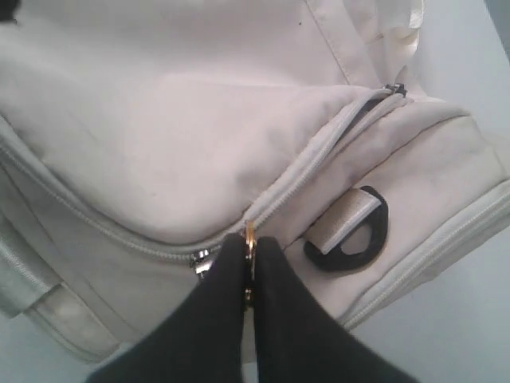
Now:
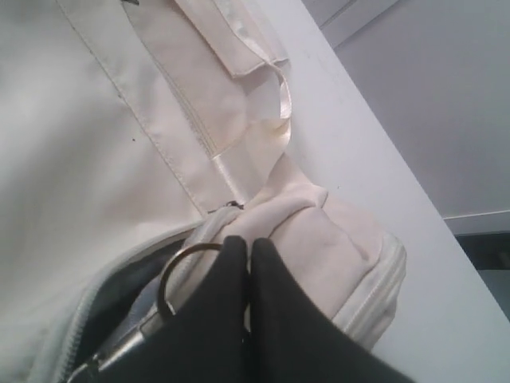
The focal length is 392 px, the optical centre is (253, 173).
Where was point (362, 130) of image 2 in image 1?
[477, 56]
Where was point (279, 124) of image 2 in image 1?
[407, 34]
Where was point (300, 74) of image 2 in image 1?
out of view
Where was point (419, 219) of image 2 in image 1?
out of view
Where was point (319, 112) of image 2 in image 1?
[437, 31]
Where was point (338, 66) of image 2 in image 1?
out of view
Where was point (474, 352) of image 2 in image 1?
out of view
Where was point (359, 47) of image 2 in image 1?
out of view
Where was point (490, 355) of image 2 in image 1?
out of view
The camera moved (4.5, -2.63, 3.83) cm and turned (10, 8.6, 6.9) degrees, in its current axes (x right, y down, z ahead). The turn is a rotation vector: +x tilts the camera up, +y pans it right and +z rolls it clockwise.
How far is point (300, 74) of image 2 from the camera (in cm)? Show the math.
In image 1: out of view, so can't triangulate
Estimated depth ≈ 46.0 cm
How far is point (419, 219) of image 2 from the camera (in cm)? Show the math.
In image 1: out of view, so can't triangulate
Estimated depth ≈ 49.9 cm
